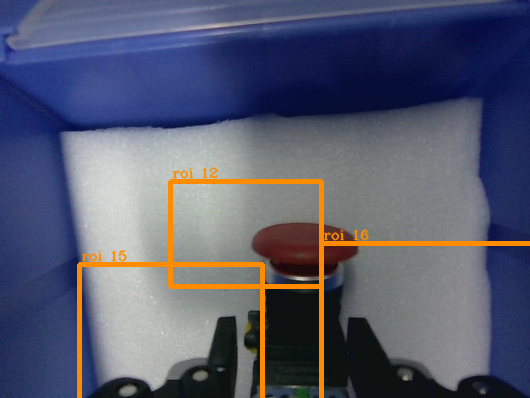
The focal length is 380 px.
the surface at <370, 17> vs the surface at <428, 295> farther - the surface at <428, 295>
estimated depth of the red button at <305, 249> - 12.7 centimeters
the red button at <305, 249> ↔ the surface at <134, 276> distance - 8.0 centimeters
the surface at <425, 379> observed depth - 10.9 centimeters
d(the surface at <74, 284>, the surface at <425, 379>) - 13.5 centimeters
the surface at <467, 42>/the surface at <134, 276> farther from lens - the surface at <134, 276>
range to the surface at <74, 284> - 15.8 centimeters
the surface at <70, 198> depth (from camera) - 15.9 centimeters
